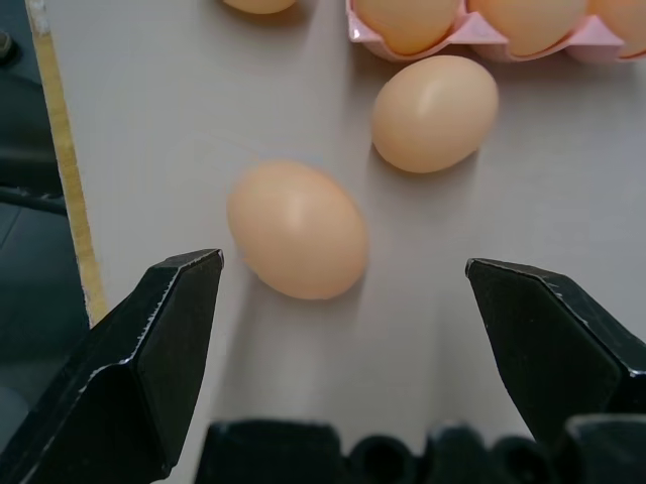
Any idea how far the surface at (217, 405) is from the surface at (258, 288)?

around 42 millimetres

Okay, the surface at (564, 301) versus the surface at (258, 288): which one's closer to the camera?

the surface at (564, 301)

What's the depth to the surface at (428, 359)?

around 138 millimetres

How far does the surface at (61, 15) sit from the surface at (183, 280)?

around 166 millimetres

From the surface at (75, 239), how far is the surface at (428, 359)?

around 135 millimetres

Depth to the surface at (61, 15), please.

around 170 millimetres

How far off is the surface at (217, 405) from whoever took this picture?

around 133 millimetres

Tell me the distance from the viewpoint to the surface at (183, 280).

around 74 millimetres

